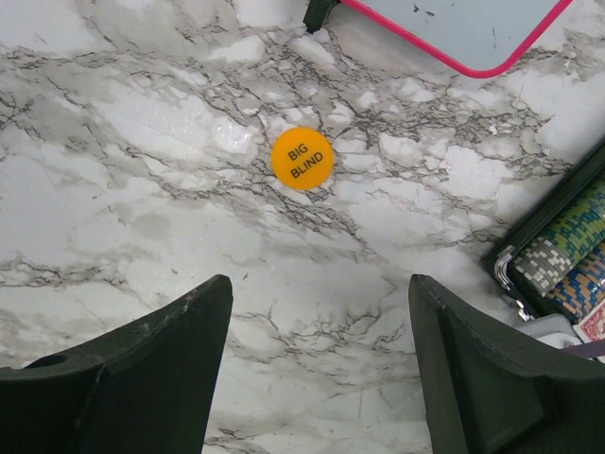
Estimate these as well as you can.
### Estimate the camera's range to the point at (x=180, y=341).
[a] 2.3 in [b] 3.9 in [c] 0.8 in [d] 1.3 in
[b]

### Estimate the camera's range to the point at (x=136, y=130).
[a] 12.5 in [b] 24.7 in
[a]

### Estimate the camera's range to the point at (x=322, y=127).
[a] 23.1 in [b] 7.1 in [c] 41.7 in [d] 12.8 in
[d]

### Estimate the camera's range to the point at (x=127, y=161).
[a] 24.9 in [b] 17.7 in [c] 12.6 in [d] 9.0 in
[c]

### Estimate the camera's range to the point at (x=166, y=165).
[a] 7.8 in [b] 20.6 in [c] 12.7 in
[c]

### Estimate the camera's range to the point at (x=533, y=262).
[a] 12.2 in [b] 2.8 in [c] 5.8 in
[a]

